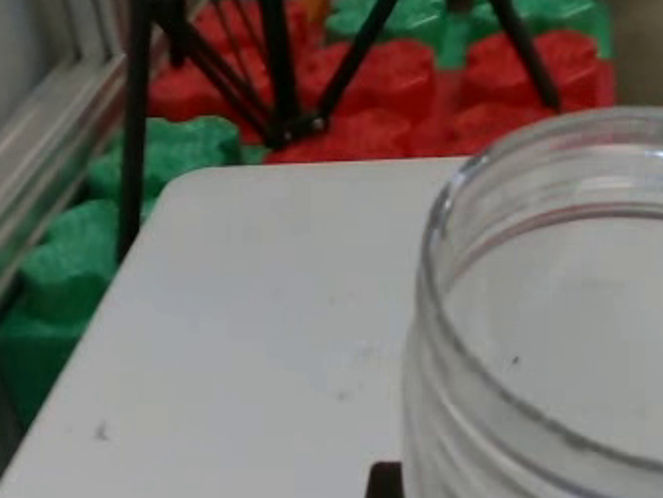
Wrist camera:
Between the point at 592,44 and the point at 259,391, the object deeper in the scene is the point at 592,44.
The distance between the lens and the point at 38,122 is 1.00 m.
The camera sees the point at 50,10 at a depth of 1.11 m.
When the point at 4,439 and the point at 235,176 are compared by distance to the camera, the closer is the point at 235,176.
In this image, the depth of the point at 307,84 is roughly 1.11 m.
